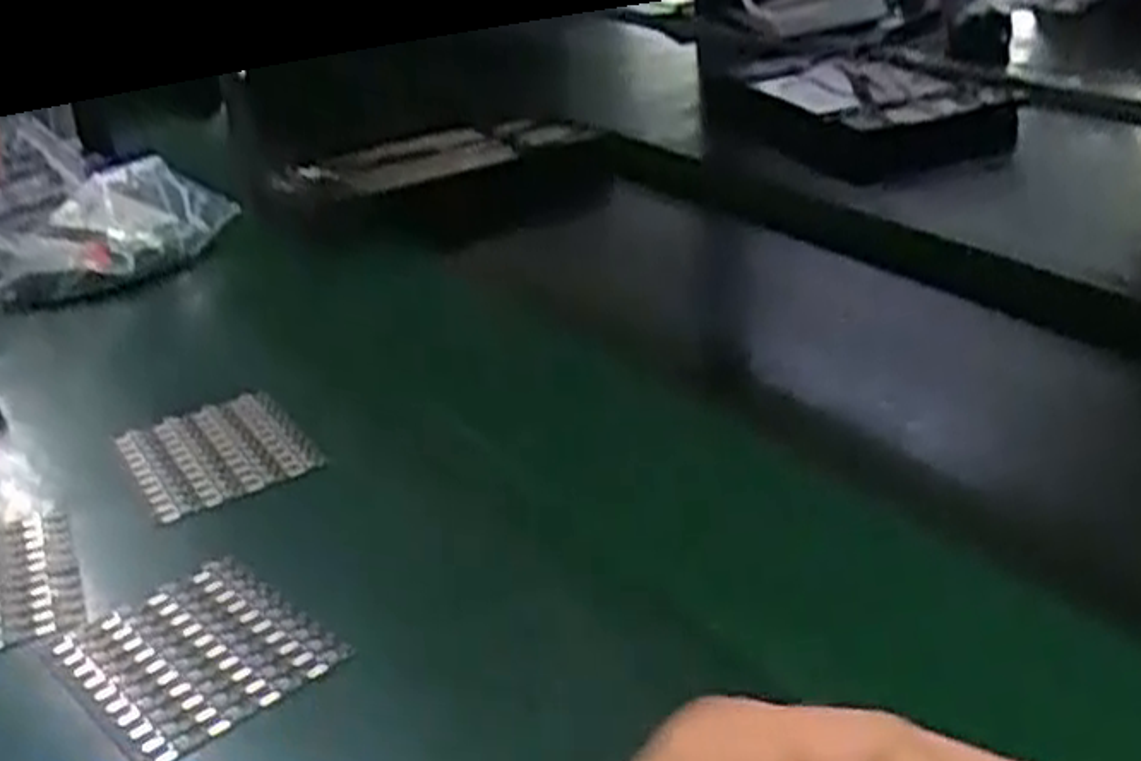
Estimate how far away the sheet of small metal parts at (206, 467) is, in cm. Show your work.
Edge pixels: (135, 484), (298, 427)
Actual size ~ 8.8 cm
Size in pixels = sqrt((298 - 135)**2 + (484 - 427)**2) = 173 px
Focal length ~ 1260 px
Depth = focal length * actual size / size in pixels = 1260 * 8.8 / 173 = 64.1 cm
